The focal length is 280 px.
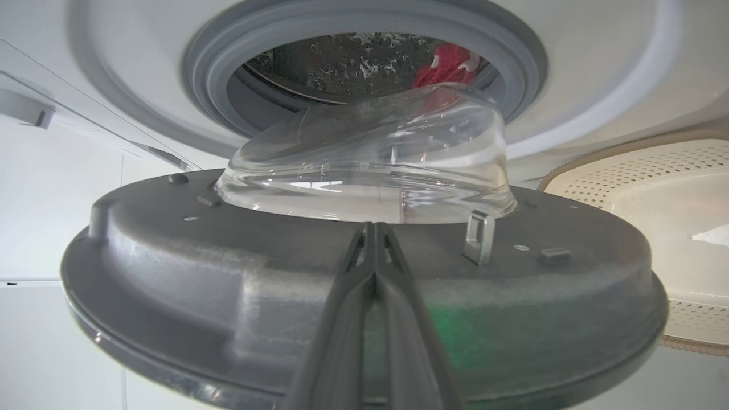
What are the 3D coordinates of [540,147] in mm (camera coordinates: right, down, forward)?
(202, -89, 315)

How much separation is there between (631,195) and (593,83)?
24.2 centimetres

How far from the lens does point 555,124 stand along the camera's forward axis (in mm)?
266

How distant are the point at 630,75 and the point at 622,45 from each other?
34 millimetres

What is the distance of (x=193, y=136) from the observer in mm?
317

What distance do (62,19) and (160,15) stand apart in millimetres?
63

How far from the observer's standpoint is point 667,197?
0.323 m

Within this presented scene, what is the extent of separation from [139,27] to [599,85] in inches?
12.34

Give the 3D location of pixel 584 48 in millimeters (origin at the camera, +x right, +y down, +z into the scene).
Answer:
(134, -108, 164)

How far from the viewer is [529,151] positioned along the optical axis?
33.4 centimetres

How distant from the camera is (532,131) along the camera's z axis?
287mm

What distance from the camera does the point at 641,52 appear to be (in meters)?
0.156

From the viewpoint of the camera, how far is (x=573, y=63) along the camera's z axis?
0.588 feet

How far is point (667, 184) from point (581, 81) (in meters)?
0.223

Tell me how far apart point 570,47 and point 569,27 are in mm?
19

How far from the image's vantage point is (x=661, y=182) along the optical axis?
300 millimetres

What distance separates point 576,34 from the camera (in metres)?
0.154

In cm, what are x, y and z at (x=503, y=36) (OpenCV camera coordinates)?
(8.2, -11.0, 16.0)
